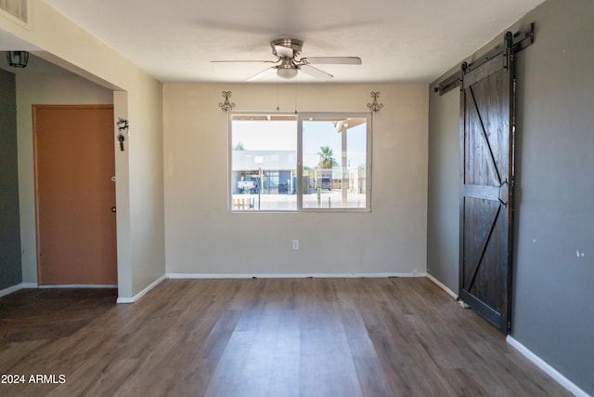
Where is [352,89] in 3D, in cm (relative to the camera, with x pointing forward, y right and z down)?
(448, 73, -144)

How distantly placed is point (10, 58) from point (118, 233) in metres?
1.96

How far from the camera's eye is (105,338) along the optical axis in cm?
280

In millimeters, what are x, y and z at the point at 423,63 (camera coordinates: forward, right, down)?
(3637, 1365, -1450)

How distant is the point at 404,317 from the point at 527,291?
109 centimetres

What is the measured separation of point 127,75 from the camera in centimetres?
355

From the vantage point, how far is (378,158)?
14.8 feet

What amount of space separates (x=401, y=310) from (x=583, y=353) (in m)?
1.56

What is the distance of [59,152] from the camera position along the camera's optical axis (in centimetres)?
405

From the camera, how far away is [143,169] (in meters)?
3.91

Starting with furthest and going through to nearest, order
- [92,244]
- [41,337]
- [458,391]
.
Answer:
[92,244] → [41,337] → [458,391]

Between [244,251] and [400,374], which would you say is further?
[244,251]

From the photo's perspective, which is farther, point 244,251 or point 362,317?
point 244,251

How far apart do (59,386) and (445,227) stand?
3859mm

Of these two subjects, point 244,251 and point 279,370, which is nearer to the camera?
point 279,370

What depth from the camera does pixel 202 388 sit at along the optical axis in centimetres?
213

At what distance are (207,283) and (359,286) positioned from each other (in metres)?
1.94

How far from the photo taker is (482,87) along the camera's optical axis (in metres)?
3.11

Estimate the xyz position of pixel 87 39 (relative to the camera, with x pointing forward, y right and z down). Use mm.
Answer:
(2889, -1792, -1359)

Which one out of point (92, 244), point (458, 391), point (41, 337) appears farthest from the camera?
point (92, 244)

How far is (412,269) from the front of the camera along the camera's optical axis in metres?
4.57

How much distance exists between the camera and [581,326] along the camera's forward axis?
6.64 feet

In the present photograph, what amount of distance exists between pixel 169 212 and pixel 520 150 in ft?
13.1
